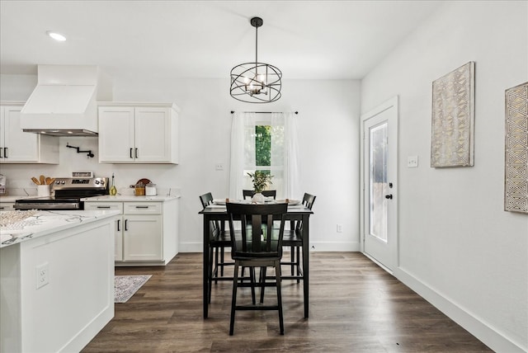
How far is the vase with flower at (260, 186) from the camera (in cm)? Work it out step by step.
Edge pixels: (259, 170), (259, 203)
Actual size ≈ 31.0 cm
Apparent size = 203 - 170 = 33 px
Focal length ≈ 280 px
Distance = focal length × actual size / apparent size = 280 × 31.0 / 33 = 263.0 cm
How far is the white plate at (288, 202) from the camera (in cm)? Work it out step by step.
Edge pixels: (275, 200), (301, 204)
Actual size ≈ 26.6 cm
Apparent size = √((301 - 275)² + (204 - 200)²) = 26 px
Distance = focal length × actual size / apparent size = 280 × 26.6 / 26 = 286.5 cm
